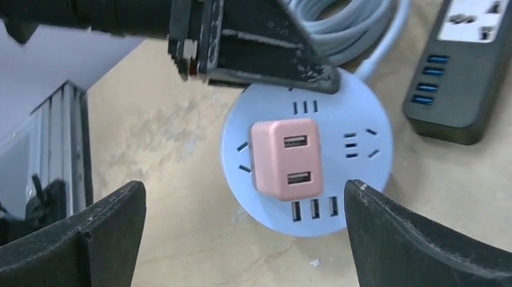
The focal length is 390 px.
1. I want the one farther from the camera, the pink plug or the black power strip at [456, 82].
the black power strip
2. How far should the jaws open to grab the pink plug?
3.9 cm
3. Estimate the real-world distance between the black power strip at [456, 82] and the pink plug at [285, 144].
13.1 cm
